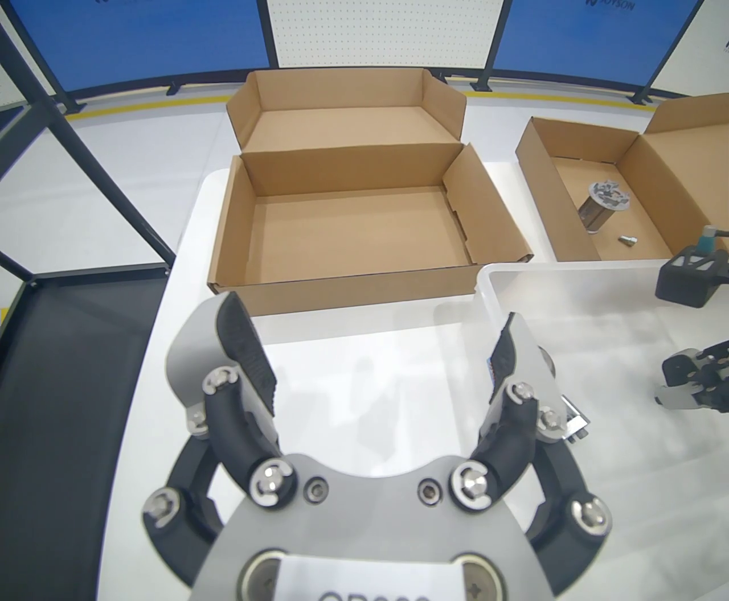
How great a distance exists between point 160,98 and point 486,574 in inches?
90.75

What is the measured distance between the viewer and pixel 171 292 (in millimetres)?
322

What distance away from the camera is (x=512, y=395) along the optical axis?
0.082 m

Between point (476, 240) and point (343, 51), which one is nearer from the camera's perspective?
point (476, 240)

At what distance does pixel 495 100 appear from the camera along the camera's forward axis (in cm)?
166.6

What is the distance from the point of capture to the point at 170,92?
148.8 centimetres

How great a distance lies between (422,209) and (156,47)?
6.221ft

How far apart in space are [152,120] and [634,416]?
216.4cm

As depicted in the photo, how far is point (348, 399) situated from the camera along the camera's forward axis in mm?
270

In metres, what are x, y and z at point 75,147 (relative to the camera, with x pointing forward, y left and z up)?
(0.316, 0.366, 0.199)

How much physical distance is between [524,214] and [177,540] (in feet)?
1.600

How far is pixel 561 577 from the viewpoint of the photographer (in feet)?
0.173

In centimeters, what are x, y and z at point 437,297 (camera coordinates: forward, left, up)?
(32.6, -9.1, 0.6)

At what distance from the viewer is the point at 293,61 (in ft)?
4.694

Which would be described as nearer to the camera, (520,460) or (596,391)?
(520,460)

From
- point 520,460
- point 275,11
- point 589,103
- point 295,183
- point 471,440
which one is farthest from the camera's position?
point 589,103

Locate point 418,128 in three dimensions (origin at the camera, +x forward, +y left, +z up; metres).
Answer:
(0.407, -0.087, 0.265)

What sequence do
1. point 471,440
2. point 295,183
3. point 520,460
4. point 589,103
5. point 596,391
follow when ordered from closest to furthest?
point 520,460, point 471,440, point 596,391, point 295,183, point 589,103

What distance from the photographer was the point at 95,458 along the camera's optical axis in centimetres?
34.2

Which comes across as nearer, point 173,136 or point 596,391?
point 596,391

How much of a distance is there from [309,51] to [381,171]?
158.4 cm

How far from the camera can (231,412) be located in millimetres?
79
